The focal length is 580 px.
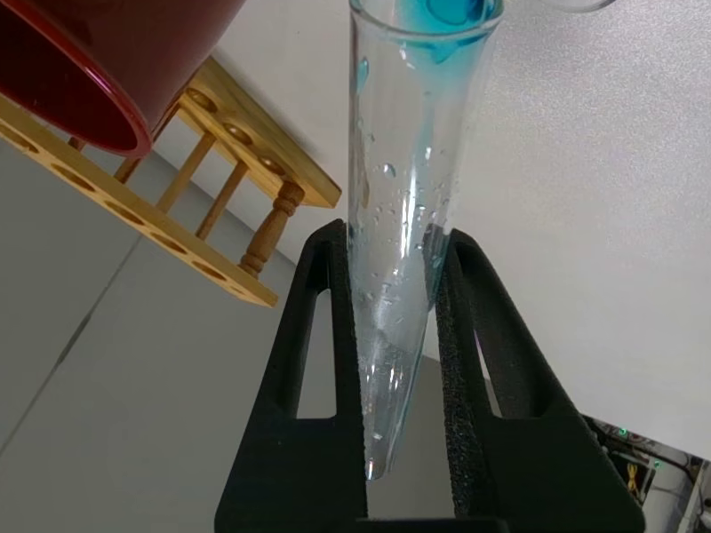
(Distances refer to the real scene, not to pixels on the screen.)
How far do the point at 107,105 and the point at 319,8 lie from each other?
88mm

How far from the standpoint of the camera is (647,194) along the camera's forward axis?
0.214 metres

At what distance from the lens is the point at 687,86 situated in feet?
0.529

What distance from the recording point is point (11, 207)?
1.433ft

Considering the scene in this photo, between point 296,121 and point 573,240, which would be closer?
point 573,240

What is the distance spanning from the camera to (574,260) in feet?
0.961

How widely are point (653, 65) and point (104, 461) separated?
0.541 m

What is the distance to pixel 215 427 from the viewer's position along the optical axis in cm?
60.8

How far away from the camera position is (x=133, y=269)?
0.519 m

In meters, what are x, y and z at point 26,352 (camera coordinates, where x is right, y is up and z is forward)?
(-0.271, -0.071, 0.464)

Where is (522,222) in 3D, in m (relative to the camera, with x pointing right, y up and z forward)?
(0.082, 0.022, 0.284)

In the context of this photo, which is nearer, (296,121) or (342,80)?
(342,80)

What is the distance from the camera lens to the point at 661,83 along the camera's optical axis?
6.48 inches

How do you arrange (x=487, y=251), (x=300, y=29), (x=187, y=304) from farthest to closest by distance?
(x=187, y=304)
(x=487, y=251)
(x=300, y=29)

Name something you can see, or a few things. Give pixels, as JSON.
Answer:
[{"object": "slender clear glass test tube", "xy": [402, 213]}]

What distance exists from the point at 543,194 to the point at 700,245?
63mm

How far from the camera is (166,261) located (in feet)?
1.778

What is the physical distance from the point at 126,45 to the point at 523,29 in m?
0.115
